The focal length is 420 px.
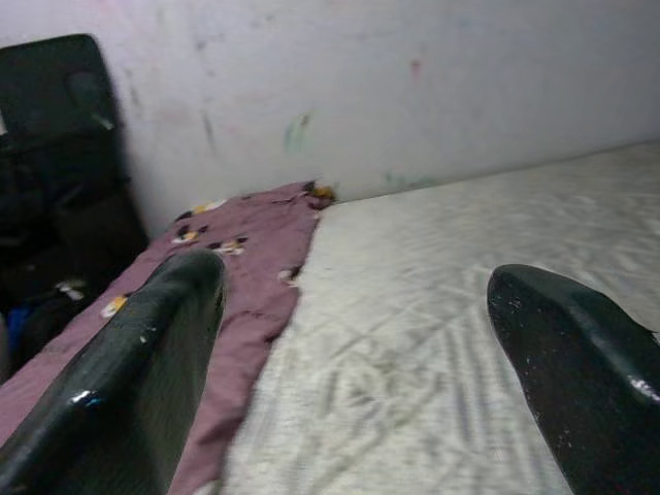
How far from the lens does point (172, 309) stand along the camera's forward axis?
2.88 inches

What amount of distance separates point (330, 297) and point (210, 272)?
2.769 feet

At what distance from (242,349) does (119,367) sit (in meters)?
0.763

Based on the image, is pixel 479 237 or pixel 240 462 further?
pixel 479 237

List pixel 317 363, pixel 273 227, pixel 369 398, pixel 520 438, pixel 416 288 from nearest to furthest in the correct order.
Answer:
pixel 520 438 → pixel 369 398 → pixel 317 363 → pixel 416 288 → pixel 273 227

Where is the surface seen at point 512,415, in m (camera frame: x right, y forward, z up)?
(0.235, 0.545, -0.218)

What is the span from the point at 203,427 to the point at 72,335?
631 millimetres

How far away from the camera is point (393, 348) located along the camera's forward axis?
0.726 metres

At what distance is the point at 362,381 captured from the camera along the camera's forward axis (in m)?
0.672

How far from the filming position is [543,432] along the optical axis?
8.1cm

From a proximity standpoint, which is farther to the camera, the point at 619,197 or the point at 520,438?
the point at 619,197

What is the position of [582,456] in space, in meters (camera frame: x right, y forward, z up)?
(0.042, 0.069, -0.035)

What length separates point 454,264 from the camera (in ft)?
3.058

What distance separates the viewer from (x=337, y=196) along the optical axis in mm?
1538

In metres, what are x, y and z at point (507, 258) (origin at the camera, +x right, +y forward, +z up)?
(0.380, 0.904, -0.022)

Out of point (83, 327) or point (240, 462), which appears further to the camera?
point (83, 327)

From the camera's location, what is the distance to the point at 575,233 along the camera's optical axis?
934 mm

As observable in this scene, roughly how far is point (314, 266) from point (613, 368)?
1.037 m

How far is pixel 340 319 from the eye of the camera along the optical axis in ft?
2.771

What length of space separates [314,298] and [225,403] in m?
0.341

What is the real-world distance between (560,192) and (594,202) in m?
0.118

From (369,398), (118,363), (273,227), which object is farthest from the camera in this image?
(273,227)

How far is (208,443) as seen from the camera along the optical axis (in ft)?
1.906
